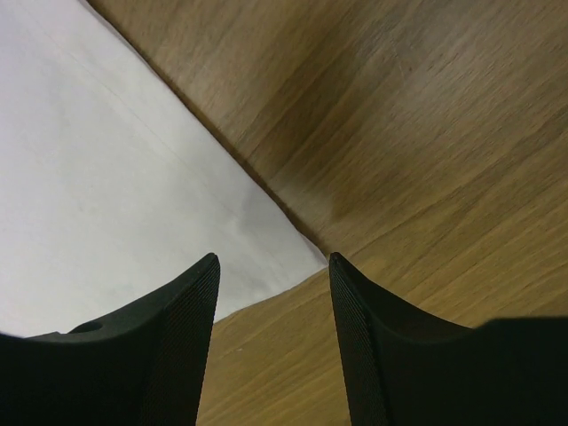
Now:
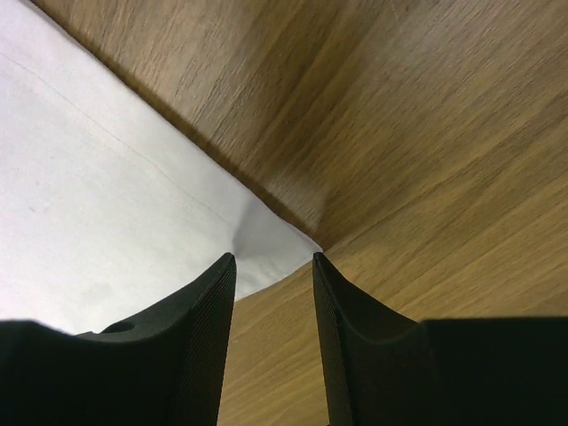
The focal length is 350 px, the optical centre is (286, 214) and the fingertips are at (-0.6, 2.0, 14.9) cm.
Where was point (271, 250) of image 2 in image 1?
[284, 259]
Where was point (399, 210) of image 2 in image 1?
[397, 228]
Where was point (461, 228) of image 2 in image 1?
[447, 246]
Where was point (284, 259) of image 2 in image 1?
[294, 268]
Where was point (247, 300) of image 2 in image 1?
[255, 307]
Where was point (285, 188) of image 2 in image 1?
[304, 203]
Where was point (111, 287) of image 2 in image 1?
[133, 288]
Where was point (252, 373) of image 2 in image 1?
[250, 386]
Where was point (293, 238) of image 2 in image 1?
[304, 248]
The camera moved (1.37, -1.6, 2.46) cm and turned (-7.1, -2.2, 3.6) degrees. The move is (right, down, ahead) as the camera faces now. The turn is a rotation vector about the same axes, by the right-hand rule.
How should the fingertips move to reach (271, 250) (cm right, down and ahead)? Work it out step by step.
Same point in image 1: (284, 259)
Lens distortion: small
With the camera's turn undone = (284, 259) rotated by (7.1, 2.2, -3.6) degrees = (299, 215)
Parallax in y = 215 - 250 = -35 px
Pixels from centre = 215 - 214 = 1 px
Depth = (focal length · move down - pixels from centre · move ahead) / parallax = (350 · (-1.6) - 1 · 2.46) / (-35) = (-560 - 2.46) / (-35) = -562.46 / (-35) = 16.1 cm
Right of the camera = (x - centre x) · depth / focal length = (271 - 286) · 16.1 / 350 = -0.7 cm
Down from the camera = (y - centre y) · depth / focal length = (250 - 214) · 16.1 / 350 = 1.7 cm
From the fingertips = (right, down, depth) - fingertips = (-0.7, 1.7, 16.1) - (-0.6, 2.0, 14.9) = (-0.1, -0.3, 1.2) cm
Between the fingers? maybe
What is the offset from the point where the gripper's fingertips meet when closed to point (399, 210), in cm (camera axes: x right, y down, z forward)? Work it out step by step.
Same point in image 1: (397, 228)
Lens distortion: small
With the camera's turn undone = (397, 228) rotated by (7.1, 2.2, -3.6) degrees = (412, 177)
Parallax in y = 177 - 210 = -33 px
Pixels from centre = 177 - 214 = -37 px
Depth = (focal length · move down - pixels from centre · move ahead) / parallax = (350 · (-1.6) - (-37) · 2.46) / (-33) = (-560 - (-91.02)) / (-33) = -468.98 / (-33) = 14.2 cm
Right of the camera = (x - centre x) · depth / focal length = (399 - 286) · 14.2 / 350 = 4.6 cm
Down from the camera = (y - centre y) · depth / focal length = (210 - 214) · 14.2 / 350 = -0.2 cm
From the fingertips = (right, down, depth) - fingertips = (4.6, -0.2, 14.2) - (-0.6, 2.0, 14.9) = (5.2, -2.2, -0.7) cm
Between the fingers? no
